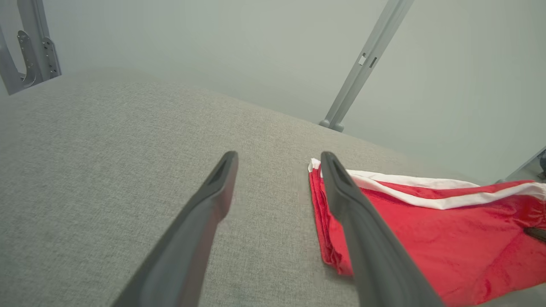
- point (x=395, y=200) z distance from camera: 30 centimetres
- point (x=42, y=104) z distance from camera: 24 centimetres
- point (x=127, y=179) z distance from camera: 20 centimetres
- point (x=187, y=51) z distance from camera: 62 centimetres
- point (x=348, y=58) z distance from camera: 64 centimetres
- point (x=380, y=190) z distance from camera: 29 centimetres
